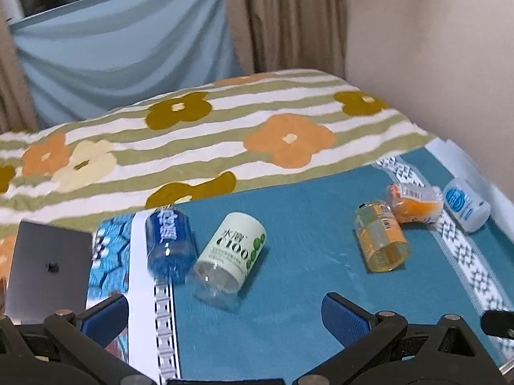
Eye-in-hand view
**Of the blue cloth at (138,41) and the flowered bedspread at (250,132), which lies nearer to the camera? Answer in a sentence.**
Between the blue cloth at (138,41) and the flowered bedspread at (250,132), the one more in the foreground is the flowered bedspread.

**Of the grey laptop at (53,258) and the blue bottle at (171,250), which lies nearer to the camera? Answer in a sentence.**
Between the grey laptop at (53,258) and the blue bottle at (171,250), the one more in the foreground is the blue bottle.

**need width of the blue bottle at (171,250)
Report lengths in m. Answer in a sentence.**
Width-wise, the blue bottle at (171,250) comes in at 0.061 m.

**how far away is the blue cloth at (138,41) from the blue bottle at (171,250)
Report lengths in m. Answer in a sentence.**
The blue cloth at (138,41) lies at a distance from the blue bottle at (171,250) of about 1.361 m.

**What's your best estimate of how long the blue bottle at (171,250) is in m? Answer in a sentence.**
The longest visible dimension of the blue bottle at (171,250) is 0.102 m.

